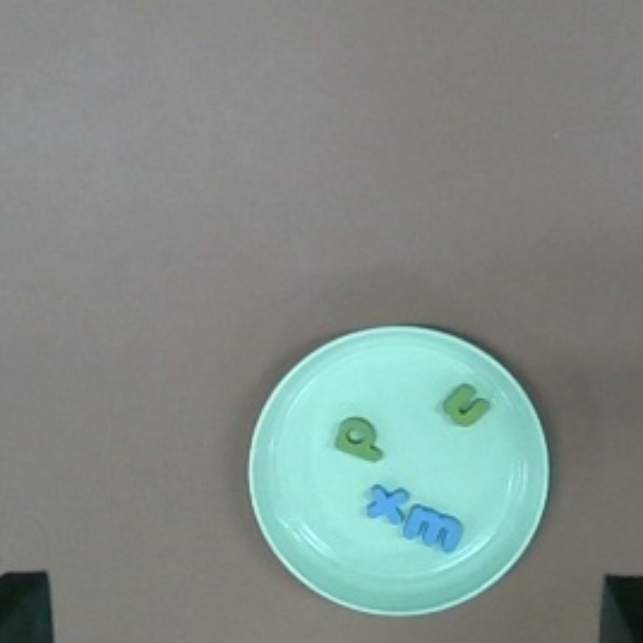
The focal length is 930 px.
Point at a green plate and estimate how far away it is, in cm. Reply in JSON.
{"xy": [401, 445], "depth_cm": 63.9}
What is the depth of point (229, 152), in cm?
62.1
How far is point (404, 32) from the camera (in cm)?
61.2
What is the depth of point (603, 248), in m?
0.627
